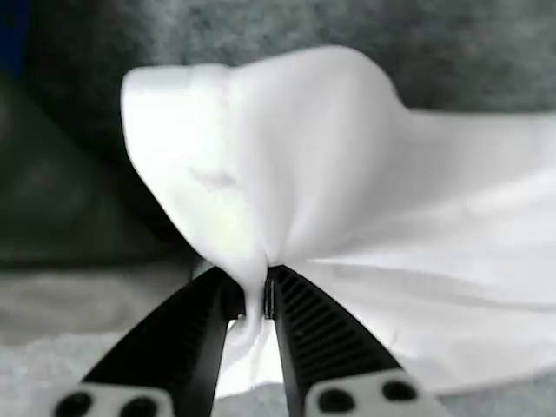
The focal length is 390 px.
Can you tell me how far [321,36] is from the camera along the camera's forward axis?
9.2cm

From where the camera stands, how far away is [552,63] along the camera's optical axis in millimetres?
99

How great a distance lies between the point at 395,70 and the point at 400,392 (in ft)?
0.239

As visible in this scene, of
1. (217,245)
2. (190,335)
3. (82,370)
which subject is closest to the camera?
(190,335)

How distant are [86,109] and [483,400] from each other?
25.7cm

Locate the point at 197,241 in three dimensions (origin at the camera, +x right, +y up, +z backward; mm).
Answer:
(-22, -11, -123)

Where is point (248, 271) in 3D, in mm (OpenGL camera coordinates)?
(-6, -21, -126)

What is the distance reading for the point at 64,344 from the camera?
0.557 feet

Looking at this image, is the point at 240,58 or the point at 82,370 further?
the point at 82,370

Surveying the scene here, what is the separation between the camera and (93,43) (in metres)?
0.090

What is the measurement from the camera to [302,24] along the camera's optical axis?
3.50 inches

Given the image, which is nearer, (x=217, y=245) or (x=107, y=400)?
(x=107, y=400)

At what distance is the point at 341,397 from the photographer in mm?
76

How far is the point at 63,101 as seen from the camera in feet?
0.324

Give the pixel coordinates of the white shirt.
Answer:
[287, 156]

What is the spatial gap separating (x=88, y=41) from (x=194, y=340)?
7.3cm

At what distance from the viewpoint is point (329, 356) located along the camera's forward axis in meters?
0.088

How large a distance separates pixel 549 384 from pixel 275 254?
20.8cm
